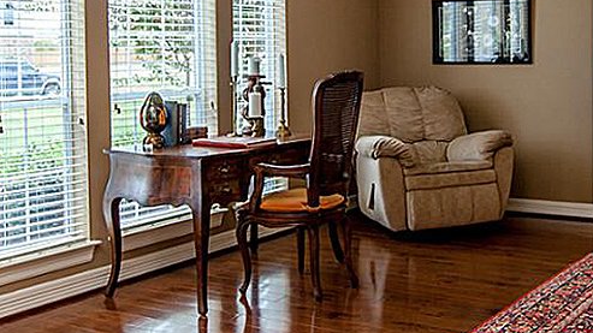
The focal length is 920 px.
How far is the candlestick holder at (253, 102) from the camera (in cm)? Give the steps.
Edge pixels: (252, 74), (251, 136)
Actual size ≈ 34.2 cm
Size in the image = √((252 − 251)² + (136 − 74)²) = 62 px
Depth = focal length × actual size ÷ size in the image = 920 × 34.2 ÷ 62 = 507.5 cm
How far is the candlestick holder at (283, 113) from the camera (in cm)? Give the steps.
Edge pixels: (280, 86), (285, 139)
Actual size ≈ 36.4 cm
Size in the image = √((285 − 280)² + (139 − 86)²) = 53 px
Depth = focal length × actual size ÷ size in the image = 920 × 36.4 ÷ 53 = 631.8 cm
